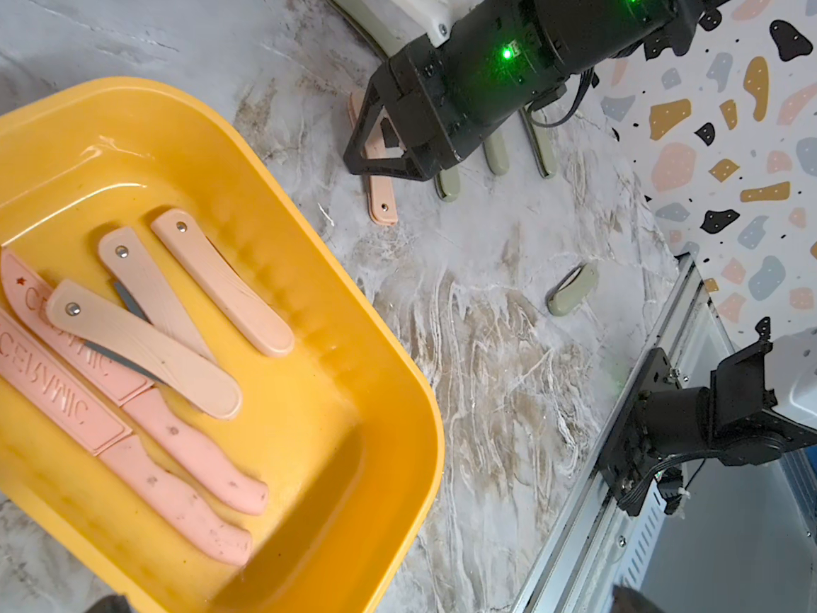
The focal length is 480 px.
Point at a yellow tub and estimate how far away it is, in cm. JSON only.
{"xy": [115, 149], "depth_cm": 23.2}
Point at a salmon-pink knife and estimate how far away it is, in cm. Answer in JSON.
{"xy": [11, 347], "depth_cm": 21.1}
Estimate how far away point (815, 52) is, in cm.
51.1
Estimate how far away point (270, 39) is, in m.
0.33
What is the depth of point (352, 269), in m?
0.34
